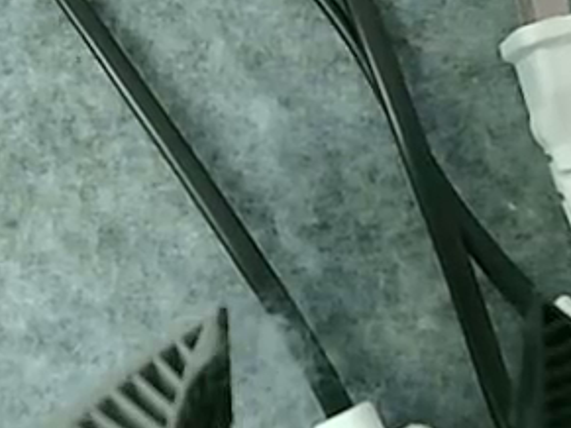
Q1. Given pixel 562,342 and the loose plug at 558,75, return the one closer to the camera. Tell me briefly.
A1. Of pixel 562,342 and the loose plug at 558,75, nearest the camera position is pixel 562,342.

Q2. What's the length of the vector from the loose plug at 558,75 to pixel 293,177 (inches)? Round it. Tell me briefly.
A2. From the loose plug at 558,75 to pixel 293,177 it is 2 inches.

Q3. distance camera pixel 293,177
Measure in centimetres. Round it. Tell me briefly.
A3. Pixel 293,177 is at a depth of 18 centimetres.

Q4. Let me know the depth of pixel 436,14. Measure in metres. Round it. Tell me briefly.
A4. The distance between the lens and pixel 436,14 is 0.18 metres.

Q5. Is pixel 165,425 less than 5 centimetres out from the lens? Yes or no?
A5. No.

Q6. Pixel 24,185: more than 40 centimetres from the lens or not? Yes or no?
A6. No.

